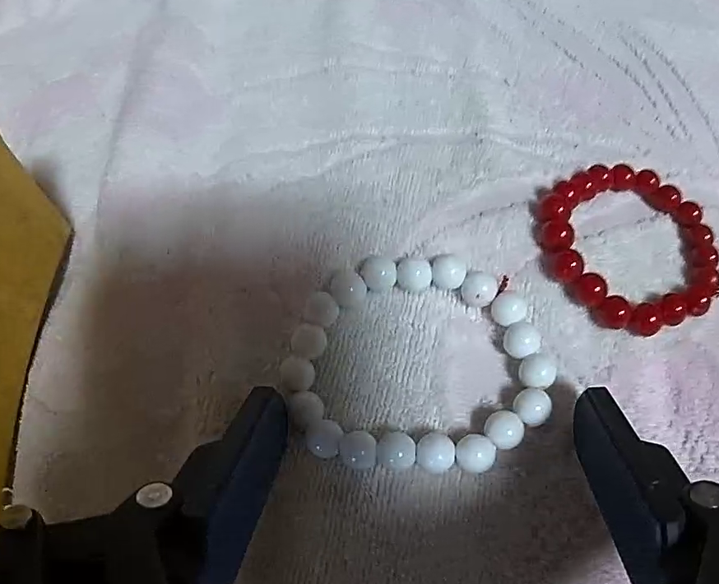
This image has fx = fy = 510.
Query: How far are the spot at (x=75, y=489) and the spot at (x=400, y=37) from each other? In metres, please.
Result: 0.213 m
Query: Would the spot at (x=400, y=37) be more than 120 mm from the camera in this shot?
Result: yep
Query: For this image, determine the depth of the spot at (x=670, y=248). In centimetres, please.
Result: 13.6 cm
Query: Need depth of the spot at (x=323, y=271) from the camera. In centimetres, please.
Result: 14.3 cm
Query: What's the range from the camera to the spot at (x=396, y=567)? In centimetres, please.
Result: 10.4 cm
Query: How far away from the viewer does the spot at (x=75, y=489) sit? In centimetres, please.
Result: 11.6 cm
